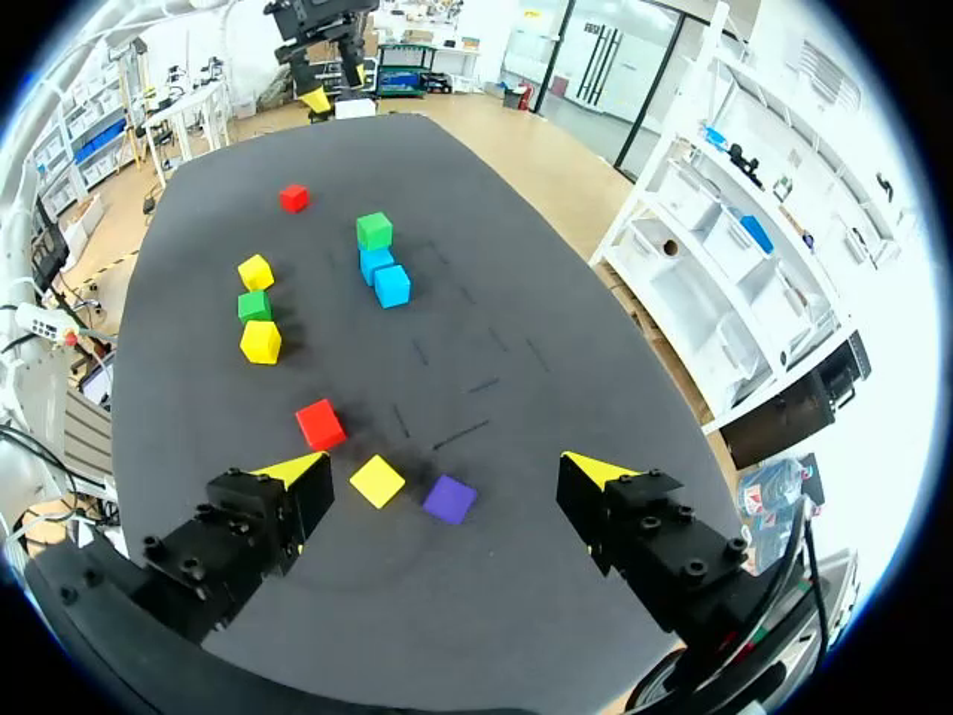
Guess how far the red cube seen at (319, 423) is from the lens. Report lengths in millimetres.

225mm

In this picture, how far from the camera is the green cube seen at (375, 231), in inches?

12.2in

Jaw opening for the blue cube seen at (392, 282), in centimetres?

3.7cm

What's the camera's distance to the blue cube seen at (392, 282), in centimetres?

31.3cm

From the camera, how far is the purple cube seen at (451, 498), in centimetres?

21.5cm

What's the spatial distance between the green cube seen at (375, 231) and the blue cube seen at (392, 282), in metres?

0.060m

